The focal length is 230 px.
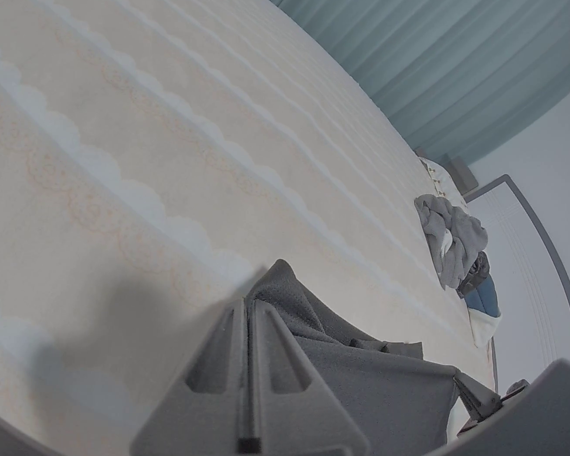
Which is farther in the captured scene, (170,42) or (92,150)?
(170,42)

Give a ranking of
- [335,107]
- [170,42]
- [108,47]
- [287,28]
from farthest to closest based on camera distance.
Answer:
[287,28] → [335,107] → [170,42] → [108,47]

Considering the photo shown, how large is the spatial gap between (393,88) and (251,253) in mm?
1510

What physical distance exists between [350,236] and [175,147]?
17.2 centimetres

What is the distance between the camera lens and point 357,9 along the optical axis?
0.872m

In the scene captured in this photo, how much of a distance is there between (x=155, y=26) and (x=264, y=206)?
0.207 m

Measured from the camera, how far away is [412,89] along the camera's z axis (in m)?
1.149

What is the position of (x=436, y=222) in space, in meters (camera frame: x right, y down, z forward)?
(0.338, -0.001, 0.468)

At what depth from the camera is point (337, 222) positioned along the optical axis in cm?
21.1

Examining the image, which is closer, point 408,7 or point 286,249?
point 286,249

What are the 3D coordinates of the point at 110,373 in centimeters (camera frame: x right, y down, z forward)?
(-6.0, 5.7, 6.1)

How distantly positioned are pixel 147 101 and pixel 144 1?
18.5 cm

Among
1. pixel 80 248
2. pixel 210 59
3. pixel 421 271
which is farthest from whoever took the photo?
pixel 421 271

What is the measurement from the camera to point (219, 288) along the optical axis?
0.354 feet

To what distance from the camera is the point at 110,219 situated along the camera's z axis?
0.263 ft

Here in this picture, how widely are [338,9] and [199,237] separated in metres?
1.456

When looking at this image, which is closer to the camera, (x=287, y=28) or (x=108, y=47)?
(x=108, y=47)

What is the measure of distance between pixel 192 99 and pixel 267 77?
14.8cm

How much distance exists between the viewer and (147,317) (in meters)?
0.079

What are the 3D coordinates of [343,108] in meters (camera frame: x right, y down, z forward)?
(0.131, -0.246, 0.437)

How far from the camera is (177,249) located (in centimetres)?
9.9

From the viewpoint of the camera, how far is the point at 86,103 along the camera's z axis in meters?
0.082

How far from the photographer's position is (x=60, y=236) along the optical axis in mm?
63
